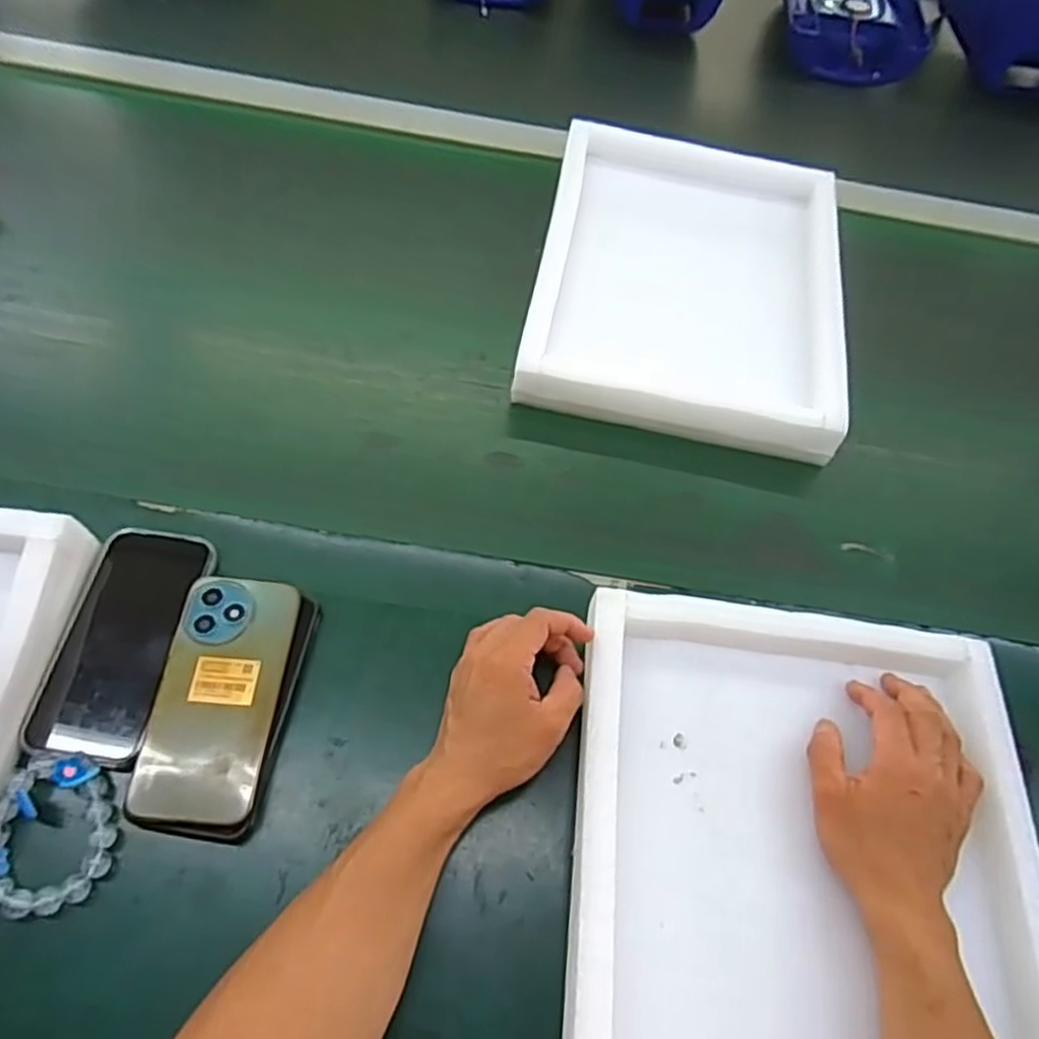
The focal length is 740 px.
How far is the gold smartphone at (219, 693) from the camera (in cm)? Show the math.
Edge pixels: (258, 580), (181, 835)
Physical size across the line of sight ≈ 17.1 cm
Size in the image = √((258 − 181)² + (835 − 580)²) = 266 px
Depth = focal length × physical size ÷ size in the image = 740 × 17.1 ÷ 266 = 47.6 cm
